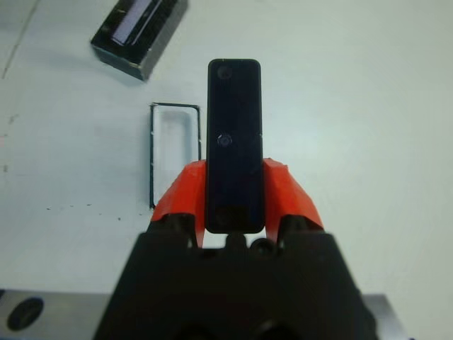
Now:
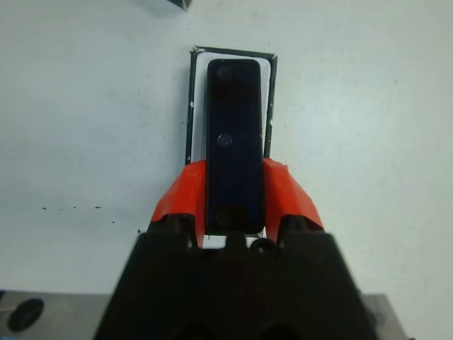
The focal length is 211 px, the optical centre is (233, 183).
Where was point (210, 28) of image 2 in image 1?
[161, 91]
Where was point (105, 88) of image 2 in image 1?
[96, 127]
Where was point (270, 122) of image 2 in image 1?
[200, 139]
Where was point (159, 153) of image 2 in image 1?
[133, 164]
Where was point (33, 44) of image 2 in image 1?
[46, 101]
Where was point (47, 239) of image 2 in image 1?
[51, 229]
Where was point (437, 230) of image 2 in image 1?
[317, 199]
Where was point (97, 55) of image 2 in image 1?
[91, 108]
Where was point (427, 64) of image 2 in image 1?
[291, 103]
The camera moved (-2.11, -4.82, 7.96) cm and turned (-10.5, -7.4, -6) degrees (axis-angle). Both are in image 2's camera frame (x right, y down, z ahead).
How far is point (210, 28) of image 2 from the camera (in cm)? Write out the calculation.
Same point in image 1: (161, 91)
Lens distortion: small
With the camera's turn undone = (161, 91) rotated by (10.5, 7.4, 6) degrees = (197, 38)
Disparity in x = 197 - 210 = -13 px
Pixels from centre = 197 - 233 = -36 px
Depth = (focal length × move right - pixels from centre × move ahead) / disparity = (211 × (-2.11) - (-36) × 7.96) / (-13) = (-445.21 - (-286.56)) / (-13) = -158.65 / (-13) = 12.2 cm
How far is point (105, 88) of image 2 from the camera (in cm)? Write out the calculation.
Same point in image 1: (96, 127)
Lens distortion: small
With the camera's turn undone = (96, 127) rotated by (10.5, 7.4, 6) degrees = (132, 76)
Disparity in x = 132 - 105 = 27 px
Pixels from centre = 132 - 233 = -101 px
Depth = (focal length × move right - pixels from centre × move ahead) / disparity = (211 × (-2.11) - (-101) × 7.96) / 27 = (-445.21 - (-803.96)) / 27 = 358.75 / 27 = 13.3 cm
